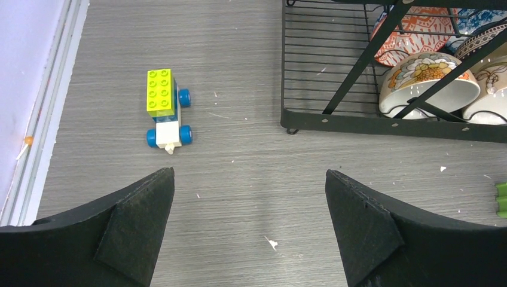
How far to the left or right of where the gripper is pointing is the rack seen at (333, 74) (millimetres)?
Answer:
Roughly 139 millimetres to the right for the rack seen at (333, 74).
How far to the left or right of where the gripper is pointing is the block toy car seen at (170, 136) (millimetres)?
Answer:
Roughly 115 millimetres to the left for the block toy car seen at (170, 136).
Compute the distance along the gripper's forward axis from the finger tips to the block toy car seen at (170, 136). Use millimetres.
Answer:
The block toy car seen at (170, 136): 162 millimetres.
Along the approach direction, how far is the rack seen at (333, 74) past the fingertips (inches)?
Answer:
I'd say 11.5 inches.
